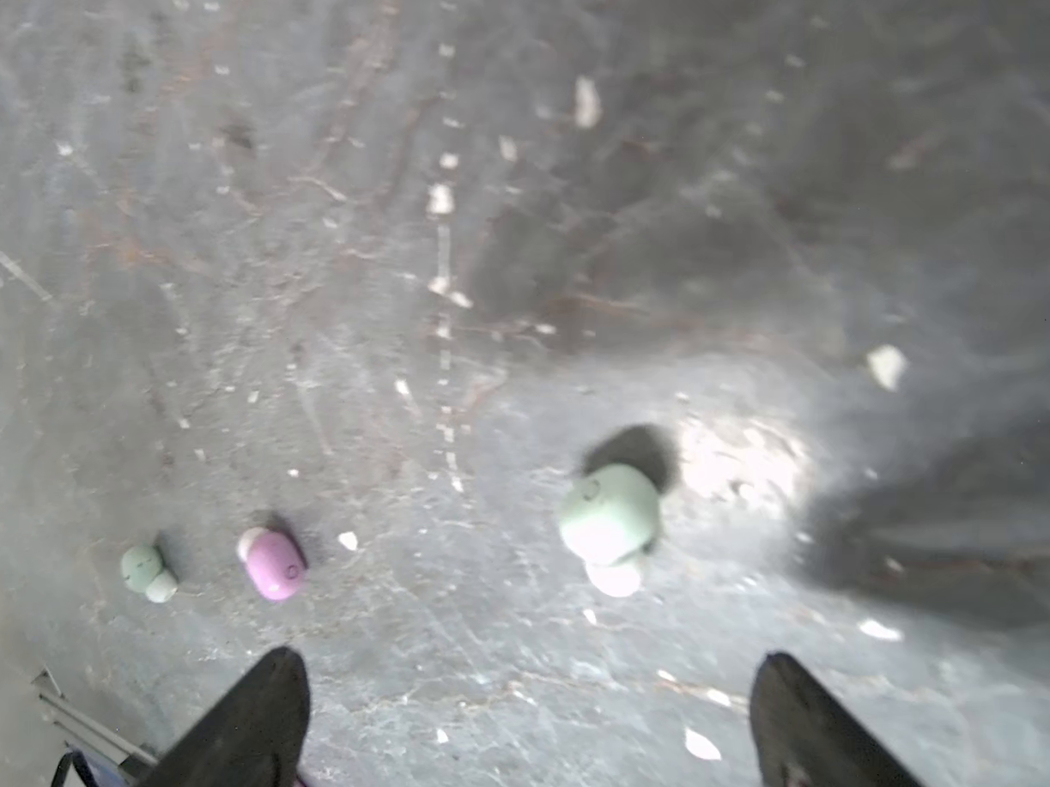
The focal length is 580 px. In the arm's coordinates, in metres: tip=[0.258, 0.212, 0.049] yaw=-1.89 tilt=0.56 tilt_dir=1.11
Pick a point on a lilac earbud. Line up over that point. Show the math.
Lilac earbud: at (272, 559)
Spot straight below the gripper: (604, 558)
Offset right in the image ~ -0.117 m
Offset up in the image ~ -0.051 m
Image right, in the arm's axes = (cos(yaw), sin(yaw)) = (cos(-1.89), sin(-1.89)) = (-0.314, -0.949)
Image up, in the arm's axes = (-sin(yaw), cos(yaw)) = (0.949, -0.314)
Move = offset right * image right + offset up * image up = -0.117 * (-0.314, -0.949) + (-0.051) * (0.949, -0.314) = (-0.012, 0.127) m
New position = tip + move = (0.258, 0.212) + (-0.012, 0.127) = (0.246, 0.339) m
Length of the move = sqrt((-0.012)**2 + 0.127**2) = 0.128 m
Lined up before moving (within 0.02 m)? 0.128 >= 0.02, so no
